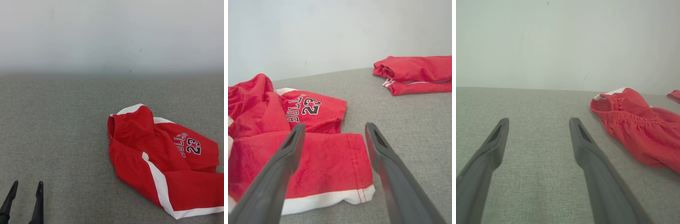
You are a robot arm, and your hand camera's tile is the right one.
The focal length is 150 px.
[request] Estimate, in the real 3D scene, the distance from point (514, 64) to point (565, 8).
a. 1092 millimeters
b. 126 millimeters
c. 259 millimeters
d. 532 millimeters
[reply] c
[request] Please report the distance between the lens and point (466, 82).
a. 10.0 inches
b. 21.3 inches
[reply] b
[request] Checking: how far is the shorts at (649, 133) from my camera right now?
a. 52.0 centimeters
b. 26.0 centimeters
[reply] b
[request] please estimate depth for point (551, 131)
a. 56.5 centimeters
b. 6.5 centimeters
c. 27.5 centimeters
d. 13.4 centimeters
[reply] c
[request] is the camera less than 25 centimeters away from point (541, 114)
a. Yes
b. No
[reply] b
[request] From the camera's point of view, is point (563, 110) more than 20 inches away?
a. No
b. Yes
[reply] a
